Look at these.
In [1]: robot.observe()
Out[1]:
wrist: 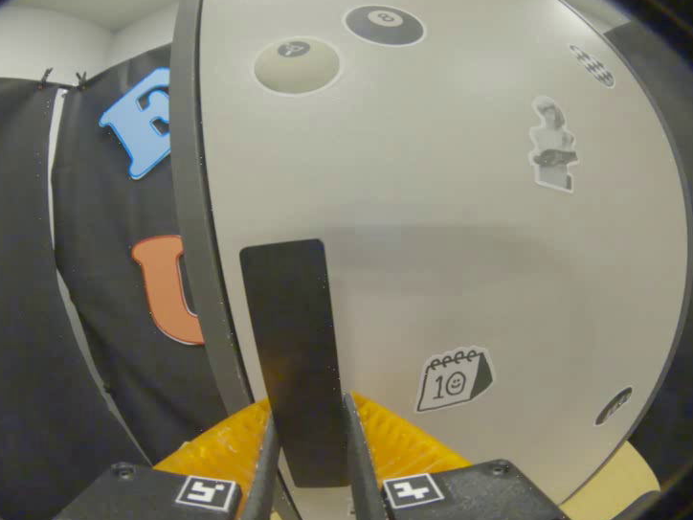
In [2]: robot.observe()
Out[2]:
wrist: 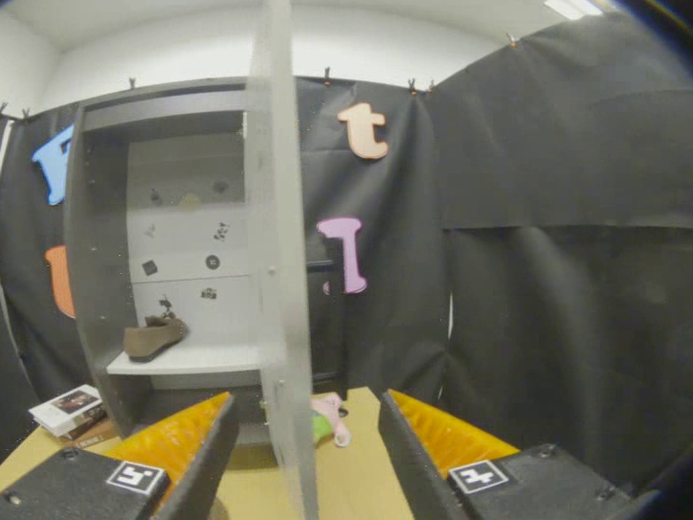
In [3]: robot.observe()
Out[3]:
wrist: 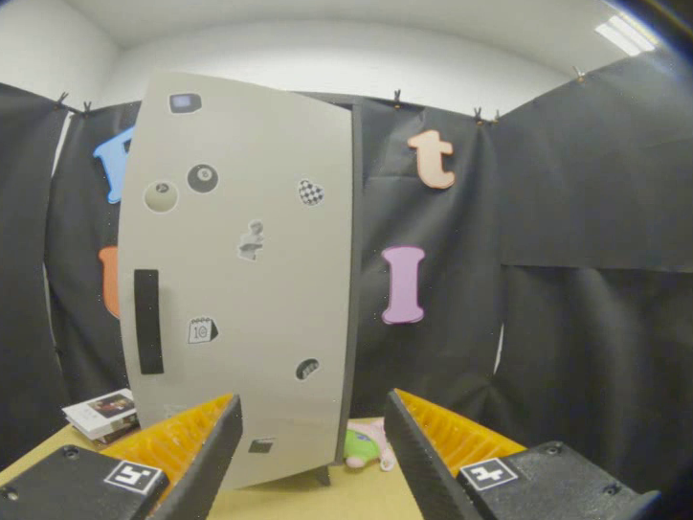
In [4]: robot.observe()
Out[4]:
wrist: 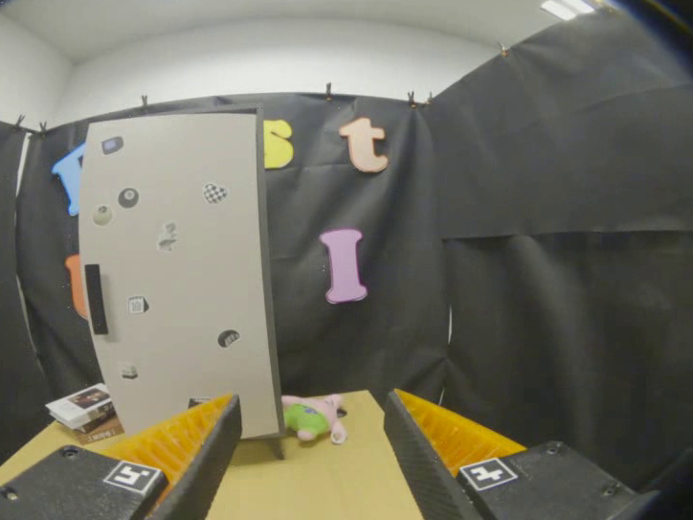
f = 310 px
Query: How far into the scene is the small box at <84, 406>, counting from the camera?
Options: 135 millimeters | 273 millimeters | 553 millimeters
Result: 553 millimeters
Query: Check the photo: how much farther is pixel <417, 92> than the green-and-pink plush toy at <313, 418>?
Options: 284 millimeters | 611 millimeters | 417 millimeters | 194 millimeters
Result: 611 millimeters
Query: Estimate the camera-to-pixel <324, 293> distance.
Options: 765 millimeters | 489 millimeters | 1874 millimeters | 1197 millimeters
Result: 1197 millimeters
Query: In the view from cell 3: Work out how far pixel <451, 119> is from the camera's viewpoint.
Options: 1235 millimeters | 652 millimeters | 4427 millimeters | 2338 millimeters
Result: 1235 millimeters
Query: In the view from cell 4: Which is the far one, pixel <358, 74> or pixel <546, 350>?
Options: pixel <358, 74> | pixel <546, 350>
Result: pixel <358, 74>
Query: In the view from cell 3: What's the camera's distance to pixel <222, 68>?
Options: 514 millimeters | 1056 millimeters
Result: 1056 millimeters
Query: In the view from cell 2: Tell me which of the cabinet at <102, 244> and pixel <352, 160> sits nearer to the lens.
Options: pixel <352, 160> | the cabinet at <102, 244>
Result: the cabinet at <102, 244>
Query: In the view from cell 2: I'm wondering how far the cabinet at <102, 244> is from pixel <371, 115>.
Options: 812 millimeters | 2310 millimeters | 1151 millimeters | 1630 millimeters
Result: 1151 millimeters
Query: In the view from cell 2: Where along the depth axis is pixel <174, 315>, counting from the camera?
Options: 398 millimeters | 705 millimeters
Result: 705 millimeters
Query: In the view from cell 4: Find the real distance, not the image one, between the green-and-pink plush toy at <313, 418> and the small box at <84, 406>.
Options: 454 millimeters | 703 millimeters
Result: 703 millimeters
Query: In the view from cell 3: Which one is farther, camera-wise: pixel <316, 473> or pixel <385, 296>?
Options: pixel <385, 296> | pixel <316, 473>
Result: pixel <385, 296>
